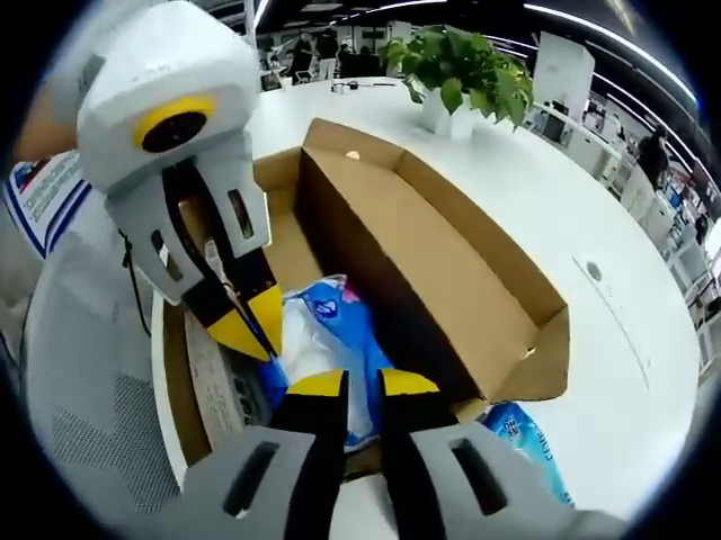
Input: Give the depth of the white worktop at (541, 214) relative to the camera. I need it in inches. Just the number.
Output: 12.6
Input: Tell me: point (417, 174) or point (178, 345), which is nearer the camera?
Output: point (178, 345)
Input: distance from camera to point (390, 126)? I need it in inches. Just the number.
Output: 20.7
